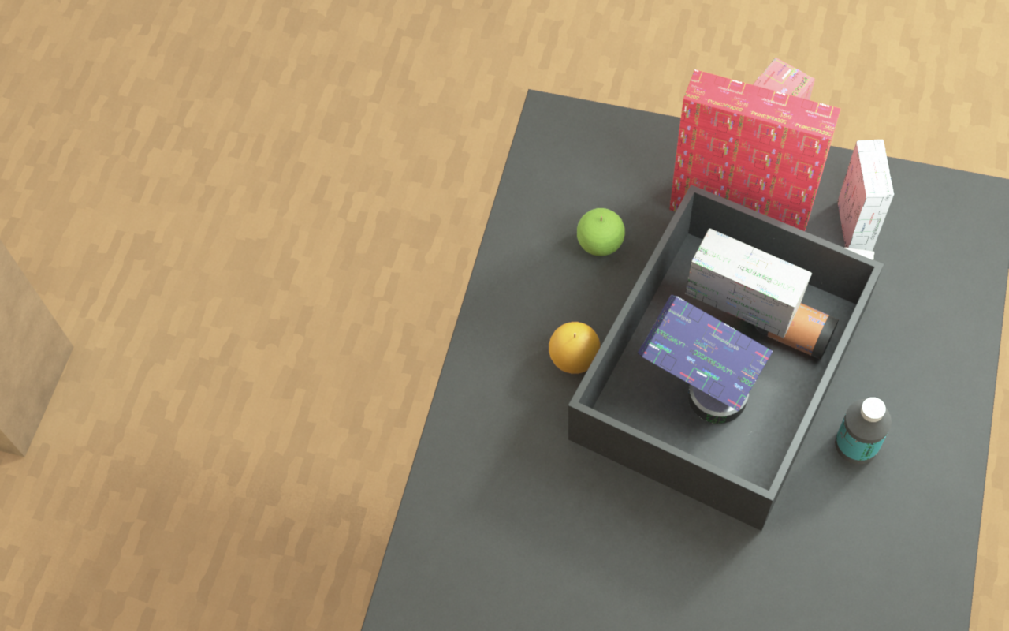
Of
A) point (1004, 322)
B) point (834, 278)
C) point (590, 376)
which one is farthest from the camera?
point (1004, 322)

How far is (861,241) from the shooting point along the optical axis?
6.970 feet

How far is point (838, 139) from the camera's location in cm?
318.9

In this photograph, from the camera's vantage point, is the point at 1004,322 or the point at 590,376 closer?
the point at 590,376

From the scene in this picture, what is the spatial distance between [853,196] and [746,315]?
0.841ft

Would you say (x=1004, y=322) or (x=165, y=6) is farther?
(x=165, y=6)

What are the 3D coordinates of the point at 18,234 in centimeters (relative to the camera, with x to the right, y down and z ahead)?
(-108.5, -18.0, 315.1)

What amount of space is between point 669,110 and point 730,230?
118.2 cm

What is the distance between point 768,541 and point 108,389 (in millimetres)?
1577

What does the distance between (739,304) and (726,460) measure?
0.221 m

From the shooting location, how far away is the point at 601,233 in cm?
211.6

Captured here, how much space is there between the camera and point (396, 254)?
10.141 ft

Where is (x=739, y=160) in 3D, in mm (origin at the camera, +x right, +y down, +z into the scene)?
(337, -222, 2026)

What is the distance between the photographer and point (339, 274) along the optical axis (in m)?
3.072

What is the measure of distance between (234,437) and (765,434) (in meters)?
1.283

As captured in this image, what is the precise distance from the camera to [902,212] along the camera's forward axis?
7.174 ft

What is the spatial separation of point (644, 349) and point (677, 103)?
4.650ft

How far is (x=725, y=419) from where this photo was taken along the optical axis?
2.012 metres

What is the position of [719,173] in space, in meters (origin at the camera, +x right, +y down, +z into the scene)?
(0.315, -0.209, 2.070)

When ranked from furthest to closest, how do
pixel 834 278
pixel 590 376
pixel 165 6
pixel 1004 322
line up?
pixel 165 6
pixel 1004 322
pixel 834 278
pixel 590 376

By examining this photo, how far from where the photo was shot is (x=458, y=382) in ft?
6.821

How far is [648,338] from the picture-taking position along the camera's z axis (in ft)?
6.467
